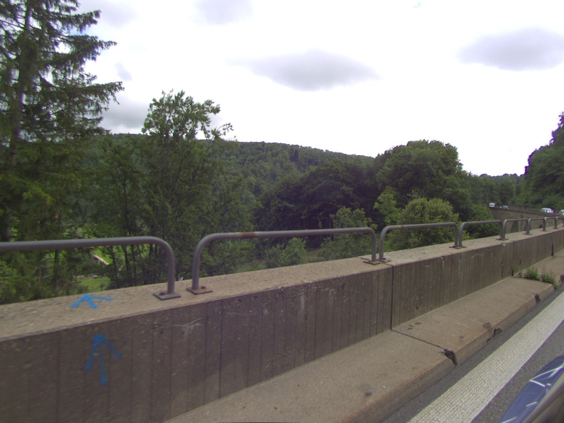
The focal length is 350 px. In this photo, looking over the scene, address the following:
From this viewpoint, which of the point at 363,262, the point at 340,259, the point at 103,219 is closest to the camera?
the point at 103,219

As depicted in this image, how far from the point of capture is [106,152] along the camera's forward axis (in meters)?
22.9

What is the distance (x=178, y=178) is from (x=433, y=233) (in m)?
43.5

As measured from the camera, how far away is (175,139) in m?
21.0

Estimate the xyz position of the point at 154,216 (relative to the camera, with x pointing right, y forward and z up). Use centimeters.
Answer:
(-685, 1838, -26)

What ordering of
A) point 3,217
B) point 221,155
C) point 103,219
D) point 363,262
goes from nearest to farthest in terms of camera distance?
point 3,217, point 103,219, point 221,155, point 363,262

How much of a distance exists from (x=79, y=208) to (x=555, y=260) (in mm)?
21791

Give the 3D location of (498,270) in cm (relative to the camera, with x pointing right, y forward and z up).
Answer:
(400, 675, -106)

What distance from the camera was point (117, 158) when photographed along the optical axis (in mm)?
19666

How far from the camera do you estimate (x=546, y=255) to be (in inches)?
396

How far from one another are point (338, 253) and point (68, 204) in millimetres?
26091

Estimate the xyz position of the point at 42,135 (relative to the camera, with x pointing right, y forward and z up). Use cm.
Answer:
(-1139, 1588, 347)

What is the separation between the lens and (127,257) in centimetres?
2130

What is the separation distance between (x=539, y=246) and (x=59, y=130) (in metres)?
19.4

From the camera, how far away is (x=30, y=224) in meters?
13.6

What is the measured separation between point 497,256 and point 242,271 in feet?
56.4

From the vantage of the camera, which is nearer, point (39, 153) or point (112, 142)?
point (39, 153)

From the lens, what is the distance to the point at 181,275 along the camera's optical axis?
955 inches

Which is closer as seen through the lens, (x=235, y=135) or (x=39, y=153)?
(x=39, y=153)

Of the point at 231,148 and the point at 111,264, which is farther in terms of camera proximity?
the point at 231,148

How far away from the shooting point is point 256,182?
25.2 meters

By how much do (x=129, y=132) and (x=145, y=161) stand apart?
277cm

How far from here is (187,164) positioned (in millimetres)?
20020
